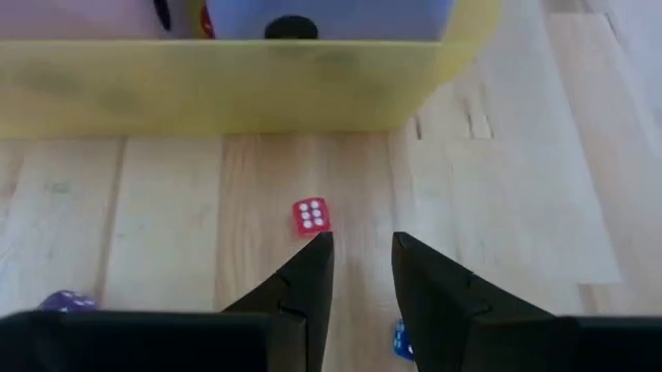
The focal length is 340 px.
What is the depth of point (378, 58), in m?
0.104
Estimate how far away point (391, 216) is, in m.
0.150
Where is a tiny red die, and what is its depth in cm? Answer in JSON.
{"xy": [311, 216], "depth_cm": 13.5}
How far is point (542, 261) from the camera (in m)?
0.147
